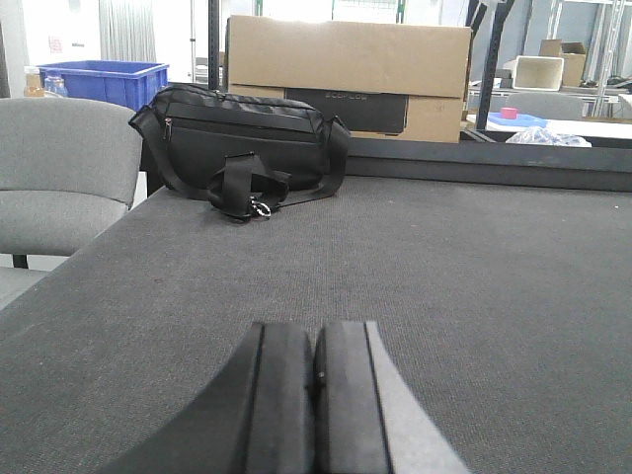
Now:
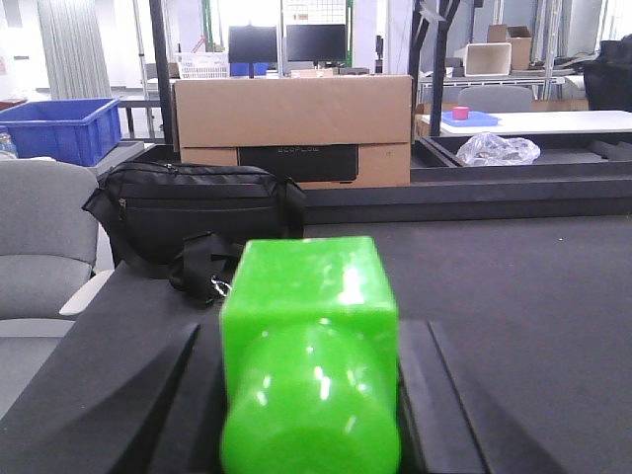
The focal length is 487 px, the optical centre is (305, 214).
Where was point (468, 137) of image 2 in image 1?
[516, 132]
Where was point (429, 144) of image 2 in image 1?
[474, 135]
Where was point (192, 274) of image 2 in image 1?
[231, 188]
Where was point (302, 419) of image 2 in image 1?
out of view
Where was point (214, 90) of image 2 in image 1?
[268, 27]
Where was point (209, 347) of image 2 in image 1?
on the gripper
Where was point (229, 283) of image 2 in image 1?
[267, 205]
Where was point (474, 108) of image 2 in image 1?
[522, 111]
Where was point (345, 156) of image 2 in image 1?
[394, 107]
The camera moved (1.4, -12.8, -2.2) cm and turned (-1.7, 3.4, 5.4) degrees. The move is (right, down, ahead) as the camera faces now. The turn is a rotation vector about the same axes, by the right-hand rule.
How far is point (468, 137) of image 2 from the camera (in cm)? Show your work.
Same point in image 1: (516, 132)
Lens distortion: small
Corrected for the turn = (516, 132) rotated by (1.7, -3.4, -5.4) degrees = (475, 101)
Parallax in y = 101 - 137 = -36 px
Pixels from centre = 101 - 214 = -113 px
Depth = (focal length * move down - pixels from centre * move ahead) / parallax = (487 * (-12.8) - (-113) * (-2.2)) / (-36) = (-6233.6 - 248.6) / (-36) = -6482.2 / (-36) = 180.1 cm
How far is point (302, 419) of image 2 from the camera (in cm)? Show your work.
Same point in image 1: out of view, so can't triangulate
Estimated depth ≈ 7.4 cm
